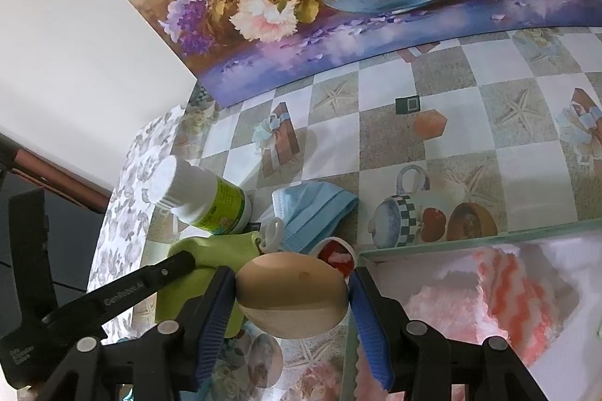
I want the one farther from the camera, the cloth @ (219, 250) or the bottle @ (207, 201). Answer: That would be the bottle.
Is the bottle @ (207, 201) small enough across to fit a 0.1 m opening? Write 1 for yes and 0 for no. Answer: 1
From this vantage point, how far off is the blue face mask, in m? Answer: Approximately 0.220 m.
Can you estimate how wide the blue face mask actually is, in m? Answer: Something like 0.058 m.
